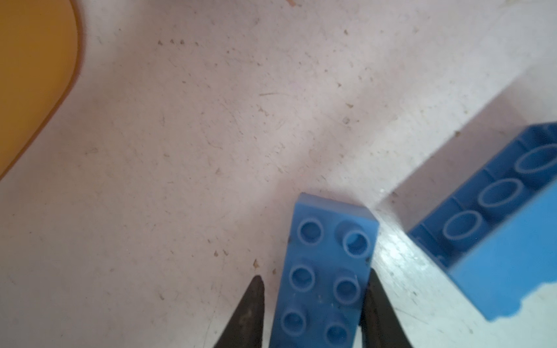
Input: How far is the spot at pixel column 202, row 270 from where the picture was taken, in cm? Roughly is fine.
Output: roughly 11 cm
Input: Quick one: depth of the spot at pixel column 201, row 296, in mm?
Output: roughly 115 mm
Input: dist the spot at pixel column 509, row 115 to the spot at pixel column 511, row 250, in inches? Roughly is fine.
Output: roughly 2 in
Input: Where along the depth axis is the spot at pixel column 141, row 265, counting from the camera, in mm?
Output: roughly 120 mm
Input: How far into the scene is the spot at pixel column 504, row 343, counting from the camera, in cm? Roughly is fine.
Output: roughly 9 cm
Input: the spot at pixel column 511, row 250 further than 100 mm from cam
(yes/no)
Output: no
